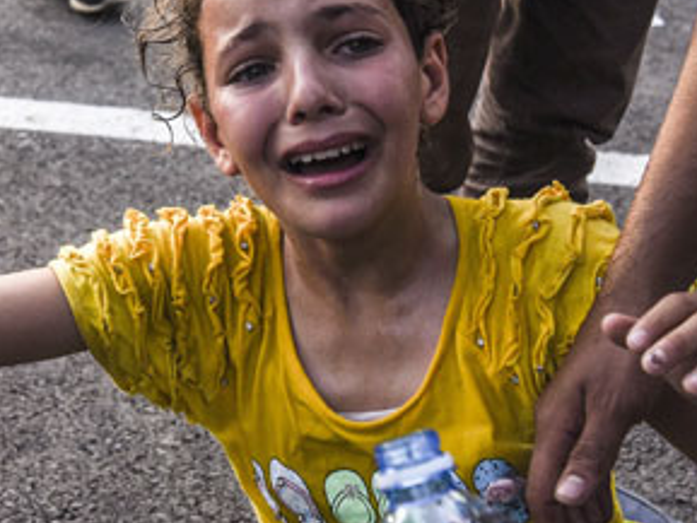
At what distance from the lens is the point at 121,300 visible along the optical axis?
2.08 m

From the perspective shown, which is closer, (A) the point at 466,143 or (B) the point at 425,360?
(B) the point at 425,360

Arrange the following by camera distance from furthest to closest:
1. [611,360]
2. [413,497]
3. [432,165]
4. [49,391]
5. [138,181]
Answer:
1. [138,181]
2. [49,391]
3. [432,165]
4. [611,360]
5. [413,497]

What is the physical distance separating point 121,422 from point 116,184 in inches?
40.3

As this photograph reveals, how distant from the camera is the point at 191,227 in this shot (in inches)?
85.9

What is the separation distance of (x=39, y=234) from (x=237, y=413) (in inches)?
67.9

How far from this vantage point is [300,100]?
1.95 meters

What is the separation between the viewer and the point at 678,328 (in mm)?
1626

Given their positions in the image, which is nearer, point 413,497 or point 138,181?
point 413,497

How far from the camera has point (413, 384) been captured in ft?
6.77

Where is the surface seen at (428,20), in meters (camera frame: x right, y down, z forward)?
(0.12, -0.35, 2.26)

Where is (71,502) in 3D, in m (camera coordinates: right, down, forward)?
(-0.53, 0.46, 2.91)

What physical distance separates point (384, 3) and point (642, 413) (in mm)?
653

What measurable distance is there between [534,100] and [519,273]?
2.66ft

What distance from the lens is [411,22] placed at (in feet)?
7.24

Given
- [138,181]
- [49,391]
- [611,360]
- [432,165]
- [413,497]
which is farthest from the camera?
[138,181]

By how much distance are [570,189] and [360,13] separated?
3.09 feet

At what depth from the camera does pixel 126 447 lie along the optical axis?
3.07m

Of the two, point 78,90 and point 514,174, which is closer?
point 514,174

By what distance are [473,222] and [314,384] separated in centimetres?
31

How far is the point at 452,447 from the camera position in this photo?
6.62ft

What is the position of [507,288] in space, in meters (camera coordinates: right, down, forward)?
(0.21, 0.03, 2.05)

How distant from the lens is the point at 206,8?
2.14m
